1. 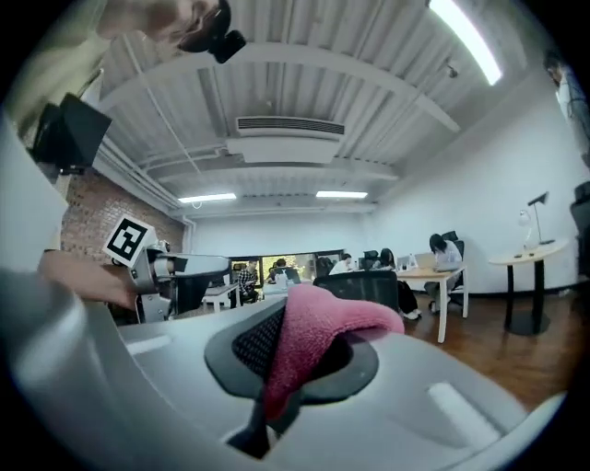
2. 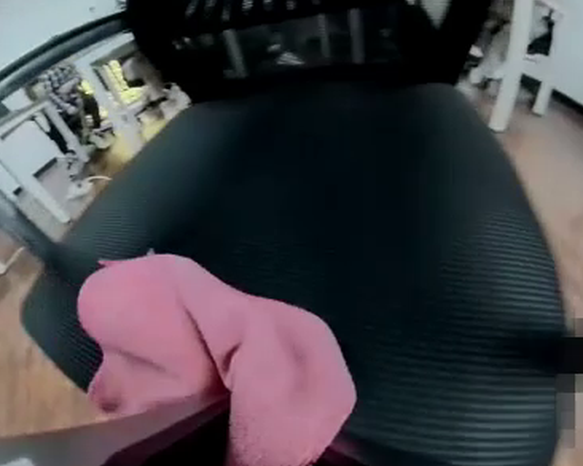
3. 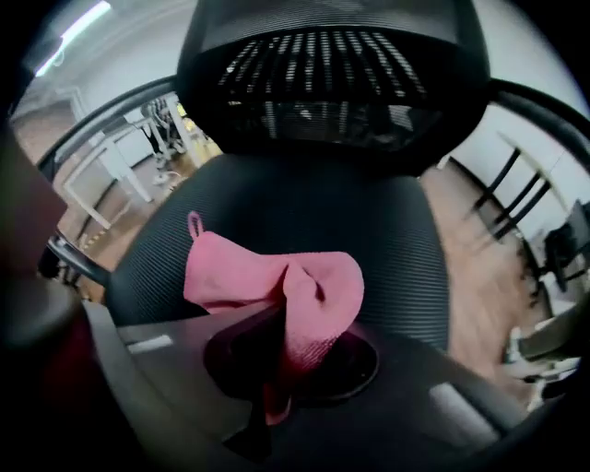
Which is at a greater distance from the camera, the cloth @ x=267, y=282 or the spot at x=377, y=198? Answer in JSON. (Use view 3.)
{"answer": "spot at x=377, y=198"}

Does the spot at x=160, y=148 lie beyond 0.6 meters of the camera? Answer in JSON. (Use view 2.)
{"answer": false}

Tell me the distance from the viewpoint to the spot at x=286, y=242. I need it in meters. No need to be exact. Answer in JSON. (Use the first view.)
{"answer_m": 3.9}

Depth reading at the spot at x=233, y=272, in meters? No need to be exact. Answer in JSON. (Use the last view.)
{"answer_m": 0.1}

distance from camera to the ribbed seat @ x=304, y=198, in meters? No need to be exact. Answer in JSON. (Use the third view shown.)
{"answer_m": 0.2}

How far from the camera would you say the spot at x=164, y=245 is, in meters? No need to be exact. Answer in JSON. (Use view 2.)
{"answer_m": 0.2}

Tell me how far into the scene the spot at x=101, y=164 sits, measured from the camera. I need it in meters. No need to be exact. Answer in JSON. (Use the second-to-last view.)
{"answer_m": 1.7}

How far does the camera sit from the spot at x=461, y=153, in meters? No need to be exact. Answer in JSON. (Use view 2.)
{"answer_m": 0.2}

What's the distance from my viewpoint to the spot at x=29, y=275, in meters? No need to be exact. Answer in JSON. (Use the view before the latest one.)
{"answer_m": 0.9}

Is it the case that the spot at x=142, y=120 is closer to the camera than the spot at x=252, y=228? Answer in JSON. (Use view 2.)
{"answer": false}

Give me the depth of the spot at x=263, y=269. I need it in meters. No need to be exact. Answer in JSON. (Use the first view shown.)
{"answer_m": 3.8}

